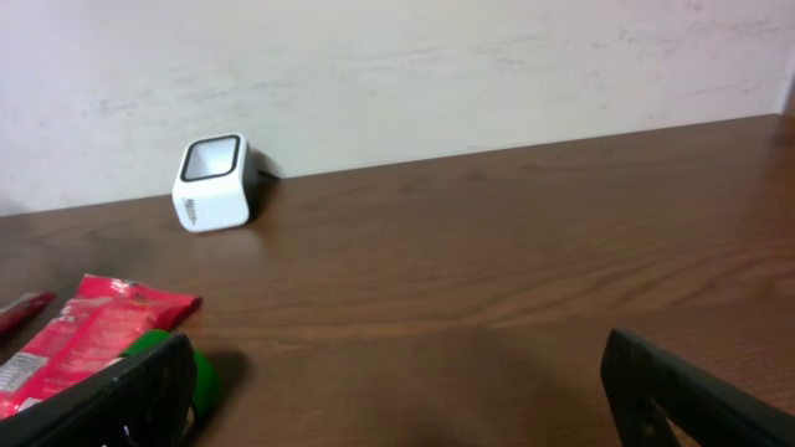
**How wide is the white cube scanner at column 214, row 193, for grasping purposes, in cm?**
I'd estimate 10.1 cm.

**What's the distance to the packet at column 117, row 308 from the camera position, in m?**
Close to 0.341 m.

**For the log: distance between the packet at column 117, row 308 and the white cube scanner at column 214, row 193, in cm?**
I'd say 17.9 cm.

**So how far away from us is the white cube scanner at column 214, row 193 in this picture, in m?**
About 0.482 m.

